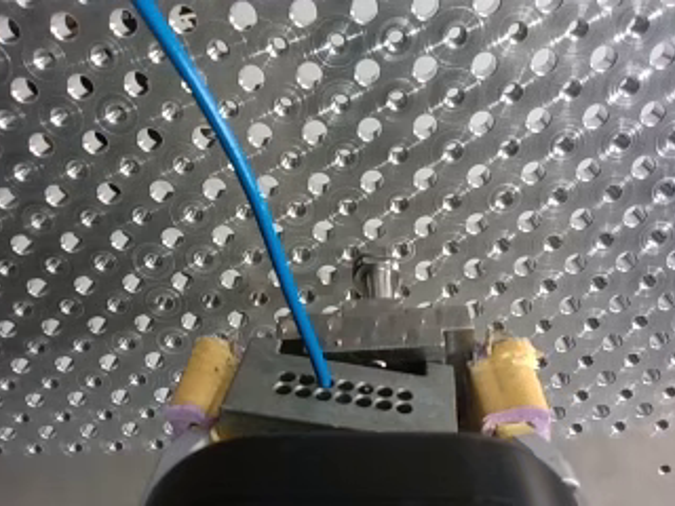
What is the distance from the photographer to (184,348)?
11.48 inches

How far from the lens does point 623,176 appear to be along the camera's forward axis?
24.3 cm

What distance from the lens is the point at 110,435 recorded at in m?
0.32

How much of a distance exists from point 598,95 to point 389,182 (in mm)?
82

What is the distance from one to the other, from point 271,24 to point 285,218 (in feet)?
0.24

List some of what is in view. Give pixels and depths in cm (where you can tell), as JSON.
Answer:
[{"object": "round stud", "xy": [380, 277], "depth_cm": 25.7}, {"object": "blue cable", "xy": [258, 199]}, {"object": "black multi-hole connector block", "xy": [344, 397]}, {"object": "perforated metal table", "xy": [589, 159], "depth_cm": 24.1}]

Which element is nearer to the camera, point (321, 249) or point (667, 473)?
point (321, 249)

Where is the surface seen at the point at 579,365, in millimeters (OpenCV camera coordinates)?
(111, 52, 288)

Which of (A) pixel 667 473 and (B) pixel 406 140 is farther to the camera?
(A) pixel 667 473

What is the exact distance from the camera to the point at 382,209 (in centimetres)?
25.5

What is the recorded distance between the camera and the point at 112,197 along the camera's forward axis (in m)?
0.26

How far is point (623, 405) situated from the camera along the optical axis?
0.30 metres

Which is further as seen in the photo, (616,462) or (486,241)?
(616,462)

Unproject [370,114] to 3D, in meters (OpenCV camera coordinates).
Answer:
(0.012, -0.051, 0.236)

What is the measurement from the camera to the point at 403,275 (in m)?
0.27

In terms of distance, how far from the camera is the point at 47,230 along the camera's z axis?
0.869 ft

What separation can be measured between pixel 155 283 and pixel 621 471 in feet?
0.81

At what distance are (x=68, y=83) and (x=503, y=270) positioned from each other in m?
0.18
